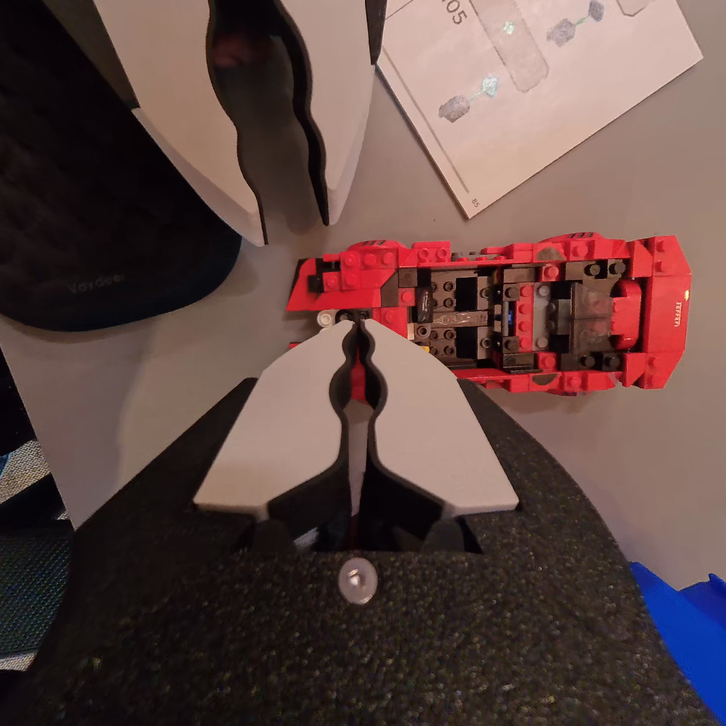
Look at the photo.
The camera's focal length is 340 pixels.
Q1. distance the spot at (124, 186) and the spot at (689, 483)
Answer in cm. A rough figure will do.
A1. Roughly 32 centimeters

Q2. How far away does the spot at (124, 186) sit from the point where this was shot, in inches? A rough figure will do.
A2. Roughly 5 inches

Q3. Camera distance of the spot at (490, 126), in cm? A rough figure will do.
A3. Roughly 15 centimeters

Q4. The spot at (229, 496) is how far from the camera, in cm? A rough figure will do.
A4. Roughly 7 centimeters

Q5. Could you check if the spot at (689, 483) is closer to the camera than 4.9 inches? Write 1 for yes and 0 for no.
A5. 0

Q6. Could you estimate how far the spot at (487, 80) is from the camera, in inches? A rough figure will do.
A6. Roughly 6 inches

